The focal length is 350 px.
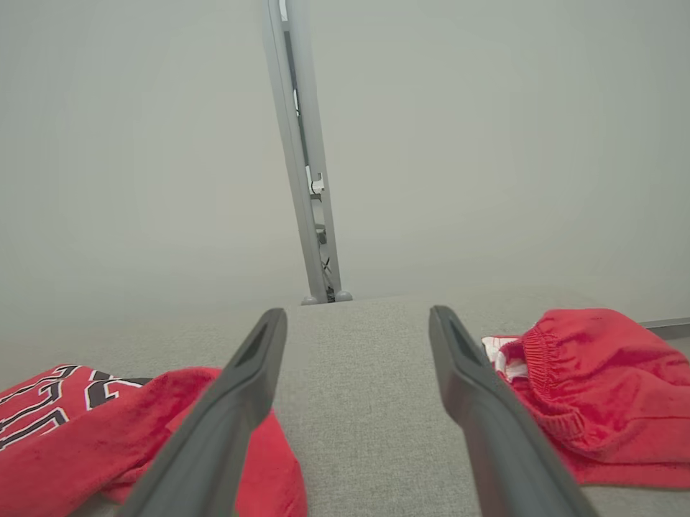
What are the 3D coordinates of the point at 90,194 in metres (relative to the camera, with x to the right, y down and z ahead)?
(-0.498, -0.125, 0.709)

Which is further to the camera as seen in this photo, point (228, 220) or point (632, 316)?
point (632, 316)

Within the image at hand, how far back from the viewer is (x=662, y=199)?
2.361 feet

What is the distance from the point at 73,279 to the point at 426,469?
84.5cm

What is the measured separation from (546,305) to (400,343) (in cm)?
20.8

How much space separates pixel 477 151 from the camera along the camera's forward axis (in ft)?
2.279

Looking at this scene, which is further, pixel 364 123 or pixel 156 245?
pixel 156 245

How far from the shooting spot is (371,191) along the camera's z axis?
28.59 inches

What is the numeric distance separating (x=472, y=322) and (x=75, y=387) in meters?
0.388

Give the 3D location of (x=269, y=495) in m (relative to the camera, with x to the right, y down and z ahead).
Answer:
(-0.045, 0.139, 0.197)

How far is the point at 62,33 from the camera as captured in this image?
0.614 metres

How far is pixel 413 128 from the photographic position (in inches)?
26.82

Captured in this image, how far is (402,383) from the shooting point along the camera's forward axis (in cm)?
31.2

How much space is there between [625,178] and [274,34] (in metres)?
0.725

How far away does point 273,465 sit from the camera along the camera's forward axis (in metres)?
0.206

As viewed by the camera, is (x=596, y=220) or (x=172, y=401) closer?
(x=172, y=401)

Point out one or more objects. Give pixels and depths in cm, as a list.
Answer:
- jersey (37, 439): 22.0 cm
- shorts (612, 388): 23.7 cm

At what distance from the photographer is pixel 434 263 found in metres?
0.782
